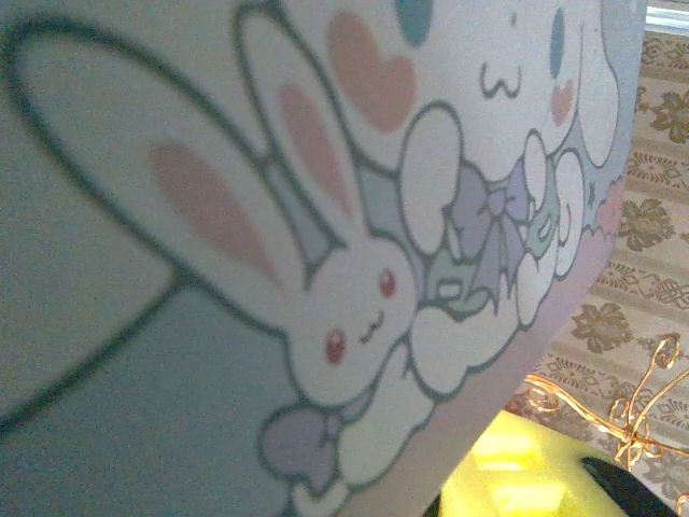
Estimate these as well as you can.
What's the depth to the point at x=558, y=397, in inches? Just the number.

21.0

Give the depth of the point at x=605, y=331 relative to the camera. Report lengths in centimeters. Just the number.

52.7

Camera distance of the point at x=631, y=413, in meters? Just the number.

0.507

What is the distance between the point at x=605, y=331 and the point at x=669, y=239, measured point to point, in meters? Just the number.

0.135

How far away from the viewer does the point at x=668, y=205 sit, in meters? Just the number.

0.511

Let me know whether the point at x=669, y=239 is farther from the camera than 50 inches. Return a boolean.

false

